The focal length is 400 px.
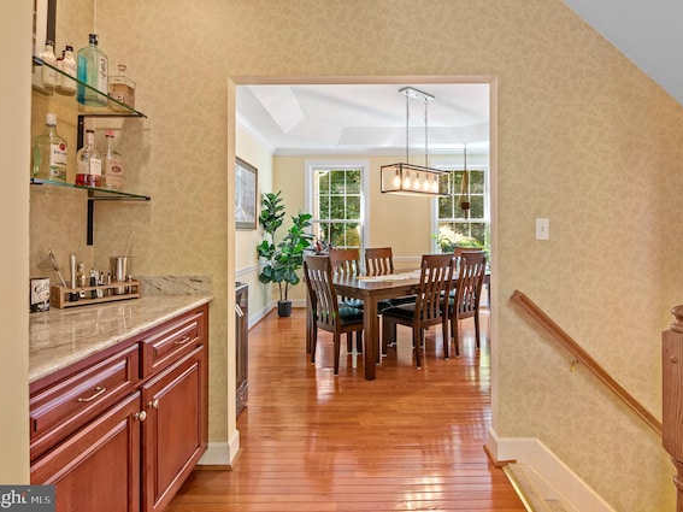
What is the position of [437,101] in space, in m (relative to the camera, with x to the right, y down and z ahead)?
(1.12, -1.79, 4.62)

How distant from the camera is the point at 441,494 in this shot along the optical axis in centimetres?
192

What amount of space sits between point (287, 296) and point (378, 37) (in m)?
4.63

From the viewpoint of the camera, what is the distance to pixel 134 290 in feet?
6.87

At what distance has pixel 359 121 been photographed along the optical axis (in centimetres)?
542

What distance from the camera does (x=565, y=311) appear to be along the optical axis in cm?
214

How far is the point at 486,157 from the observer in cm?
646

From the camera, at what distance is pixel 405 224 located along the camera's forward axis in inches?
255

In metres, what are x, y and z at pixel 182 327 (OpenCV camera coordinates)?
(-0.72, 0.32, 1.87)

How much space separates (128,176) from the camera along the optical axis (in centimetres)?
219

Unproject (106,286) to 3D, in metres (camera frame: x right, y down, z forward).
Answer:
(-1.11, 0.14, 1.95)

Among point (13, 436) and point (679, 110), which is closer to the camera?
point (13, 436)

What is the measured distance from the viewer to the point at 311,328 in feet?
13.0

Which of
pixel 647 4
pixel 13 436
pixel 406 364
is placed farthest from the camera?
pixel 406 364

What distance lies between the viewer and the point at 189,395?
1.95m

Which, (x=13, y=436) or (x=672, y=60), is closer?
(x=13, y=436)

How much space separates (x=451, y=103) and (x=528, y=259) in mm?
3123

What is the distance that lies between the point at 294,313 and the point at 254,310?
0.79 meters

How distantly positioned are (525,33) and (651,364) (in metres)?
1.92

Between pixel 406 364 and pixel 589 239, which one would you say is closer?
pixel 589 239

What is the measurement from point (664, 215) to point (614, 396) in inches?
40.2

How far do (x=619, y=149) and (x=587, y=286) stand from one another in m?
0.75

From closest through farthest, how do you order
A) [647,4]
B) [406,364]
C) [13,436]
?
[13,436]
[647,4]
[406,364]
